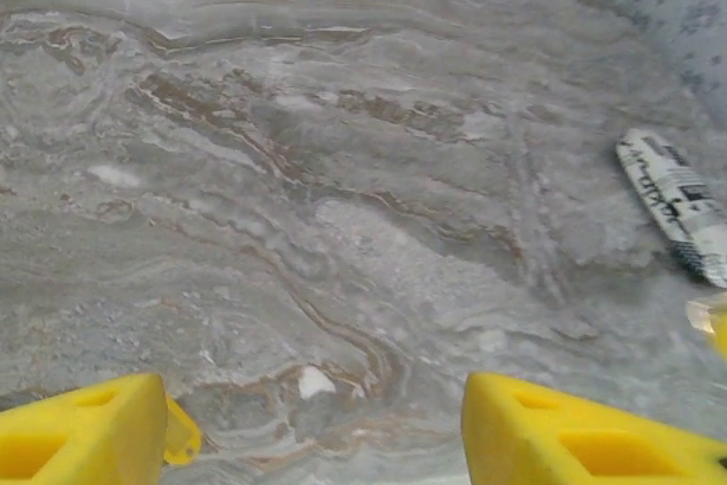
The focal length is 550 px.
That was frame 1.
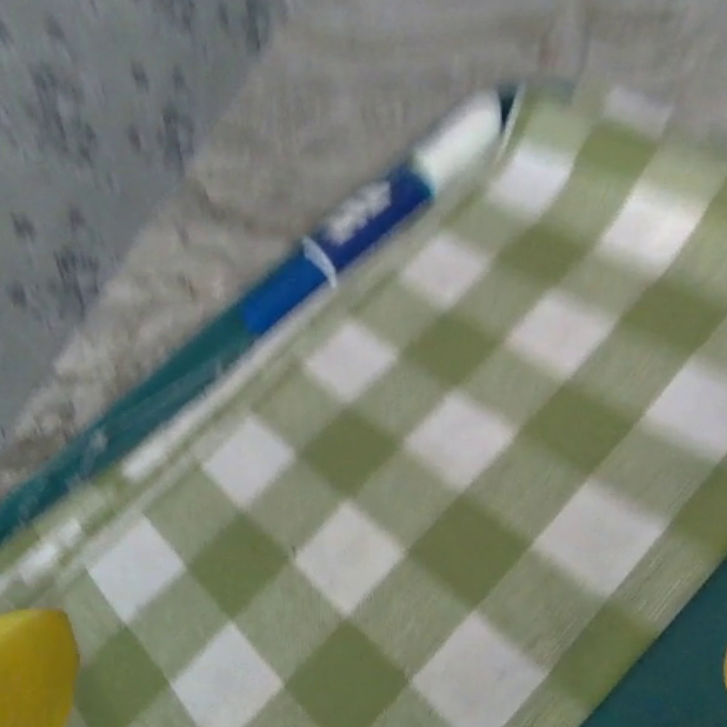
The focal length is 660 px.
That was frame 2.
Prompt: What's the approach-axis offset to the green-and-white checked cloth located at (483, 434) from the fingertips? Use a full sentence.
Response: Moving straight along its axis, the tool tip reaches the level of the green-and-white checked cloth located at (483, 434) after 4.1 in.

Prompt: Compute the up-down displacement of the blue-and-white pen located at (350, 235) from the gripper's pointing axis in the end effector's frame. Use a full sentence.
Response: In the eye-in-hand camera, the up/down gap between the gripper's aim and the blue-and-white pen located at (350, 235) is 0.9 in up.

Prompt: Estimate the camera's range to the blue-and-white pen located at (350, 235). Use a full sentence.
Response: The blue-and-white pen located at (350, 235) sits 9.5 in from the camera.

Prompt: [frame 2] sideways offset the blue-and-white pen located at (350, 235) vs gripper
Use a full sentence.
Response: Relative to the jaws, the side-to-side position of the blue-and-white pen located at (350, 235) is 0.7 in left.

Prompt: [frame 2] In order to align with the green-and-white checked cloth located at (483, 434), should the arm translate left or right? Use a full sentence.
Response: Aligning the TCP with the green-and-white checked cloth located at (483, 434) requires a shift to the right.

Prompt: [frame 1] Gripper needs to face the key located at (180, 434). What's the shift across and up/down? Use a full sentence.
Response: Aiming the tool tip at the key located at (180, 434) without moving forward requires 2.5 in left and 5.8 in down.

